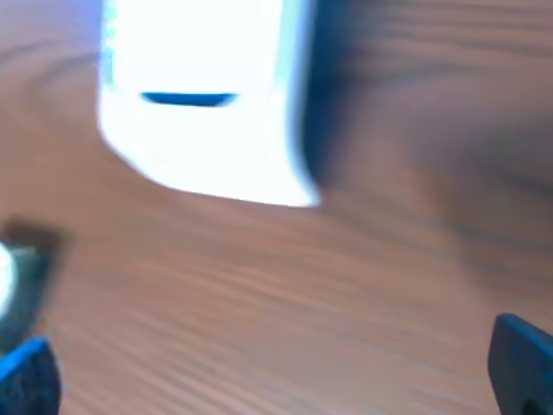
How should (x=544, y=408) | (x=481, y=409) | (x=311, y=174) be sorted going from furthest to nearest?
(x=311, y=174) → (x=481, y=409) → (x=544, y=408)

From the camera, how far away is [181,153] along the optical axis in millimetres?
196

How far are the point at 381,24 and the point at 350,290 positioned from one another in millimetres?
135

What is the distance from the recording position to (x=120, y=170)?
29.6cm

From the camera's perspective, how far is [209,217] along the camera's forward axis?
26.0 centimetres

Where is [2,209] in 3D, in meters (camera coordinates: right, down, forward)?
(-0.189, 0.002, 0.331)

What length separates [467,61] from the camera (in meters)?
0.226

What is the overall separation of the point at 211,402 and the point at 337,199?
112mm

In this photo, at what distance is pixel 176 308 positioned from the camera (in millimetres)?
253

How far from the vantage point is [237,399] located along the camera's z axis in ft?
0.744

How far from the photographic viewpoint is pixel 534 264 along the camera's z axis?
193mm

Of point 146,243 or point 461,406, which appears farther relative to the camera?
point 146,243

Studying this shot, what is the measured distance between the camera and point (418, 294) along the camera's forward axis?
0.208 meters

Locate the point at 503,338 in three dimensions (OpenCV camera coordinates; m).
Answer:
(0.040, 0.023, 0.089)

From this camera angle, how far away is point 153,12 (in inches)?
8.02

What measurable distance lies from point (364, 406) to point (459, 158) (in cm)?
11.2

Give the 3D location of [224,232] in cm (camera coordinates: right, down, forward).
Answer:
(-2.7, 1.3, 25.4)

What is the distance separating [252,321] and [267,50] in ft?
0.410

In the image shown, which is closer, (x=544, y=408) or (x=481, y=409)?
(x=544, y=408)

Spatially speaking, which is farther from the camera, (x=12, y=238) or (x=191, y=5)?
(x=12, y=238)

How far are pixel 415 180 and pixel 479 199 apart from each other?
1.08 inches

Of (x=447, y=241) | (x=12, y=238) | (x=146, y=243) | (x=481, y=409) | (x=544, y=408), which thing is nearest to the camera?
(x=544, y=408)

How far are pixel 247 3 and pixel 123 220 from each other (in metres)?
0.154
